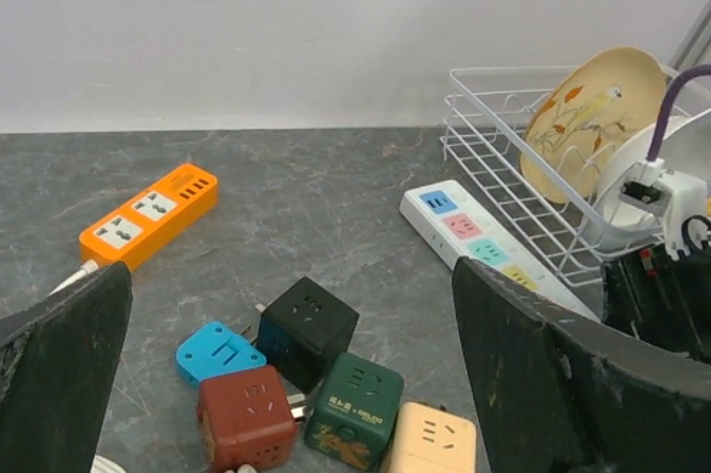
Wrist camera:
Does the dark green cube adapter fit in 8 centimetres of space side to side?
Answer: yes
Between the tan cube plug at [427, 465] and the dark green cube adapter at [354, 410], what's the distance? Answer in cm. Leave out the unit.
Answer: 5.9
